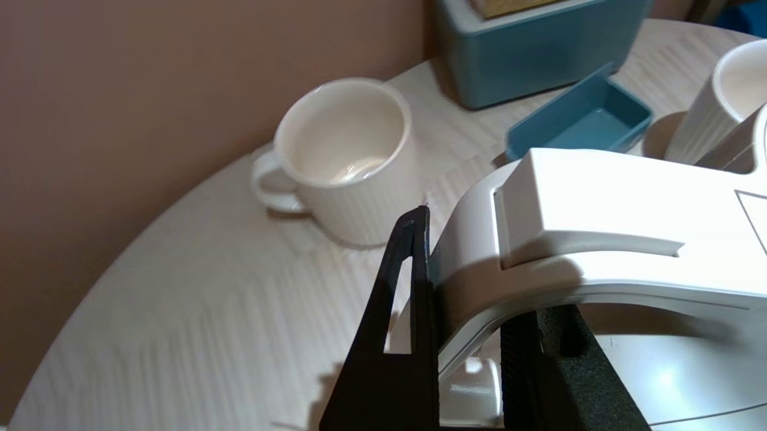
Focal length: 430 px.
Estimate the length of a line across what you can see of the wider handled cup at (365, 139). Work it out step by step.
True span ≈ 11.4 cm
Endpoints: (315, 220), (397, 91)
Apparent span = √((397 - 315)² + (220 - 91)²) = 153 px
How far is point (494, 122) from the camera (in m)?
0.411
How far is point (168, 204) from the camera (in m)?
0.405
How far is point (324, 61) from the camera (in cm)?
38.9
